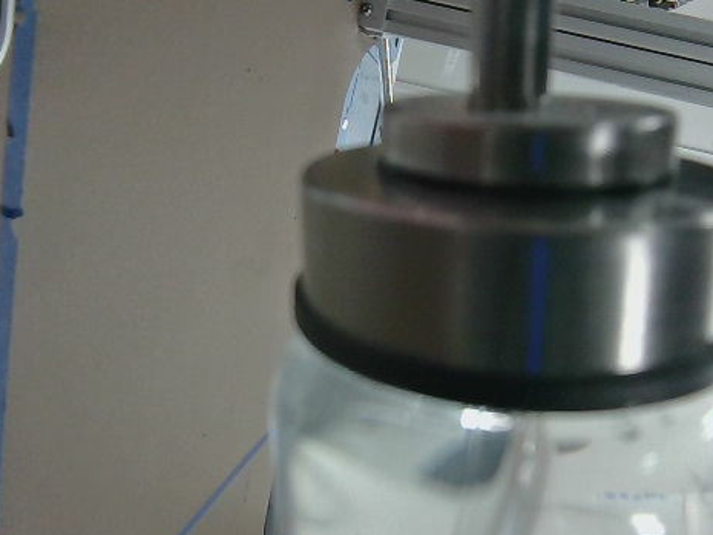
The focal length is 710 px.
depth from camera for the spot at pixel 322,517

The spot at pixel 322,517 sits about 26.9 centimeters away.

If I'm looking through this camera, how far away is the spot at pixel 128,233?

33.6 centimeters.

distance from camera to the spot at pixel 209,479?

The depth is 54.4 centimeters.

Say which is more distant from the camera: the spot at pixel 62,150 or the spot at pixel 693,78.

The spot at pixel 693,78 lies farther out.

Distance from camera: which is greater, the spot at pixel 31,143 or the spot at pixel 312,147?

The spot at pixel 312,147 is the farther one.

